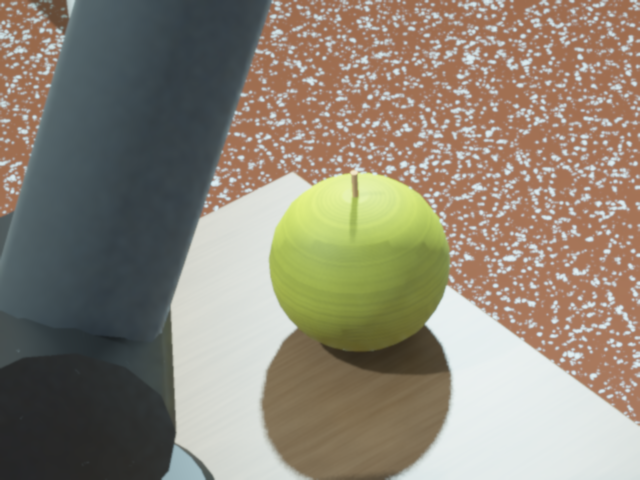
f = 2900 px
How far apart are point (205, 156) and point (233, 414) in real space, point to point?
around 8.2 inches
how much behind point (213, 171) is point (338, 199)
around 6.8 inches
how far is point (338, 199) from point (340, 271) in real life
around 1.1 inches
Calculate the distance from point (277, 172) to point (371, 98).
around 4.8 inches
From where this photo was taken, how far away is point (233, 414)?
around 40.4 inches
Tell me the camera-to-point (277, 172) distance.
around 89.2 inches
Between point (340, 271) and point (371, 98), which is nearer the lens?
point (340, 271)
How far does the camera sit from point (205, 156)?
around 32.9 inches
